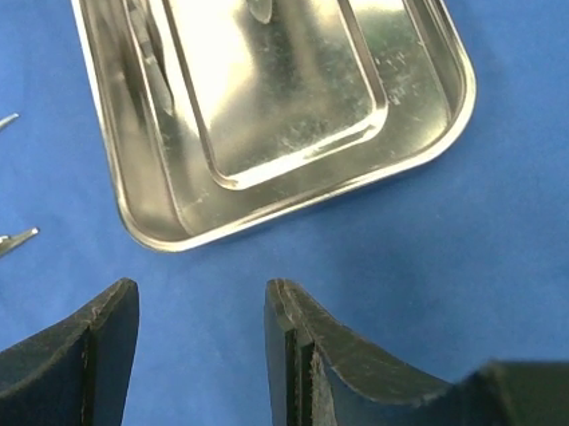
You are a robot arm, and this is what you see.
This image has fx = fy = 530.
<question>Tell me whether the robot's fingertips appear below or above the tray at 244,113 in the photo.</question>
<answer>Below.</answer>
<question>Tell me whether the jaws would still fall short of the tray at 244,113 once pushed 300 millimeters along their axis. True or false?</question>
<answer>False.</answer>
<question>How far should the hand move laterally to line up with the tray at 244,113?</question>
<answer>Right by 1.9 centimeters.</answer>
